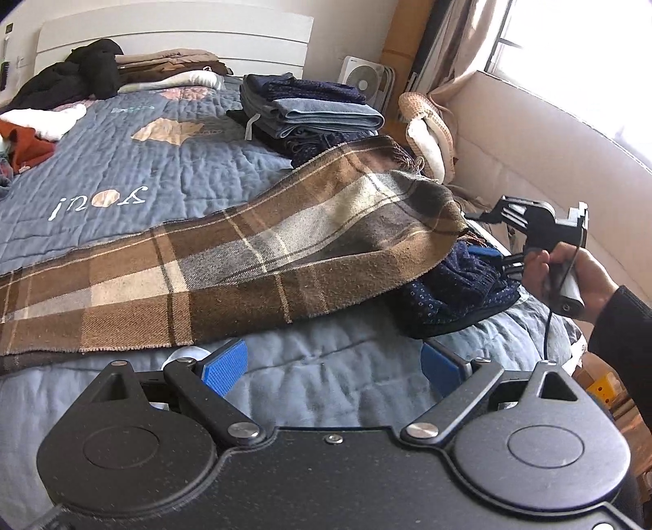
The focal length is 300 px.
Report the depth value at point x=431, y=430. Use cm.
6.2 cm
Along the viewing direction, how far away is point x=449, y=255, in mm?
410 mm
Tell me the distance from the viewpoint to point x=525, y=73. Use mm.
1107 mm
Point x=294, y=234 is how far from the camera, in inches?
17.6 in
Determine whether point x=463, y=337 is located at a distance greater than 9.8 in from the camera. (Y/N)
Y
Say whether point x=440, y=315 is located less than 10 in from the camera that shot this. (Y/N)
N
